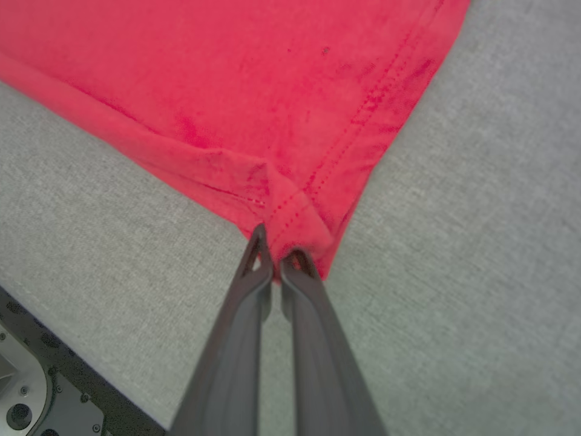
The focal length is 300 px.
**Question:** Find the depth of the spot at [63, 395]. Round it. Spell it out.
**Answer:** twenty-seven centimetres

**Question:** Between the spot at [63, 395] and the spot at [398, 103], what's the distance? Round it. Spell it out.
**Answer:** thirty-eight centimetres

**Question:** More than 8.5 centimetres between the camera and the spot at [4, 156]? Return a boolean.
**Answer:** true

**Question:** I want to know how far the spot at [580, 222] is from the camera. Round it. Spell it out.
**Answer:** thirteen centimetres

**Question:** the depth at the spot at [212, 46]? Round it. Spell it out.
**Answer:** thirteen centimetres

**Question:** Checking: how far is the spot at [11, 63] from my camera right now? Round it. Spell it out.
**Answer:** thirteen centimetres

